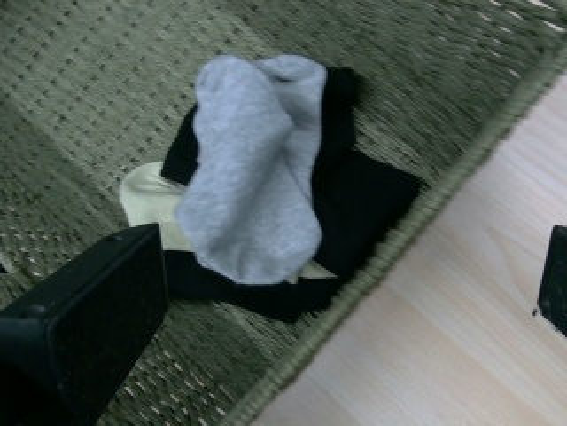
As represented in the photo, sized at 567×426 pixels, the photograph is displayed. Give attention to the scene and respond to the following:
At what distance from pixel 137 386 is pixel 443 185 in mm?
203

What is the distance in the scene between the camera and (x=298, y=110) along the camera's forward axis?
8.78 inches

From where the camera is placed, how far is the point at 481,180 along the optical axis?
238 mm

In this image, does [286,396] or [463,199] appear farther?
[286,396]

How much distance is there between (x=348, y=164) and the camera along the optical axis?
0.786 feet

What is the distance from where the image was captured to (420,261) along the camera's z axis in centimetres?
24.4

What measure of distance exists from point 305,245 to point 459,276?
105 mm

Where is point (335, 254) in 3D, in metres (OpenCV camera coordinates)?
(0.030, 0.024, 0.216)

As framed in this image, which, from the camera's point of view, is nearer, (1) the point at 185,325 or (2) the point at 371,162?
(2) the point at 371,162

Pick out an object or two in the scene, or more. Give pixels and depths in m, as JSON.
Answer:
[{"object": "grey sock", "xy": [248, 169], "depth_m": 0.197}]

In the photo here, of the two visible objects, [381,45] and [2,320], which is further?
[381,45]

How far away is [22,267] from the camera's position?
23.7 centimetres

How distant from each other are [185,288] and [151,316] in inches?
6.95

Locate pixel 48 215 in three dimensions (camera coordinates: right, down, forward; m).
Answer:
(-0.176, 0.002, 0.306)

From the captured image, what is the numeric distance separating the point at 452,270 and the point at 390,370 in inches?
3.00

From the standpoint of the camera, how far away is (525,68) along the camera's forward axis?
0.16 m

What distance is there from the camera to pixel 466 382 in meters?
0.23

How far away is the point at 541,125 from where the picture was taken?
231 mm
